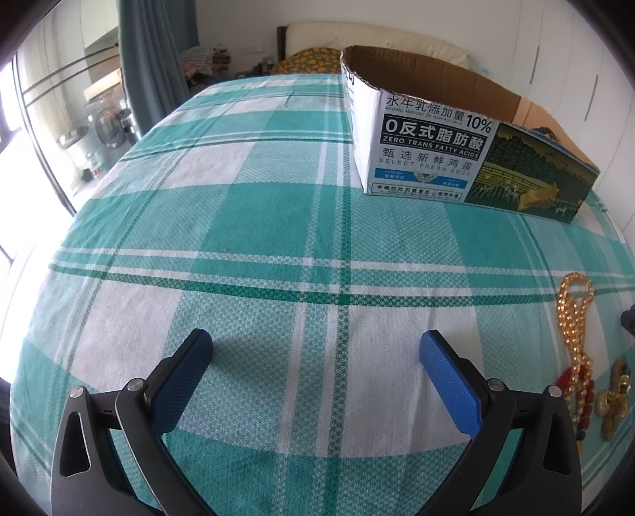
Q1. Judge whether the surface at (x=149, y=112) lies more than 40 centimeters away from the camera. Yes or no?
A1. Yes.

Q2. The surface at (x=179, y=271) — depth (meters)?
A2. Looks like 0.131 meters.

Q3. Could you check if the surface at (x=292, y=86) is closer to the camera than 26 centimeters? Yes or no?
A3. No.

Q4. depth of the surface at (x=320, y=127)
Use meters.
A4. The camera is 0.240 meters from the surface at (x=320, y=127).

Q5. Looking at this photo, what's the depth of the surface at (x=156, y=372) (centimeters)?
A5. The camera is 6.8 centimeters from the surface at (x=156, y=372).

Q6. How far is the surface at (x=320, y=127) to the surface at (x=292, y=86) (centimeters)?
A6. Around 22.2 centimeters.

